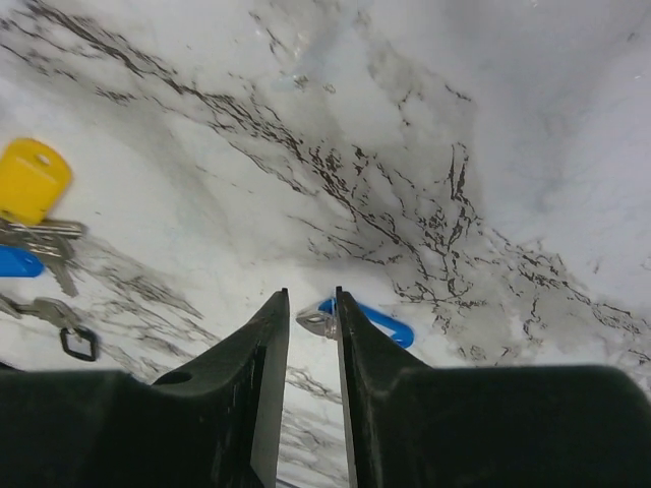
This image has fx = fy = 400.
the yellow tag seen at (35, 175) along-axis offset from fingertips ... 3.5 cm
finger-to-blue key seen at (18, 263) gap ... 15.4 cm
the black-rimmed tag seen at (79, 343) left-right relation to gripper ... left
gripper lateral delta to the yellow tag seen at (35, 175) ... left 10.3 cm
fingertips to the black-rimmed tag seen at (79, 343) along approach axis ... 2.5 cm
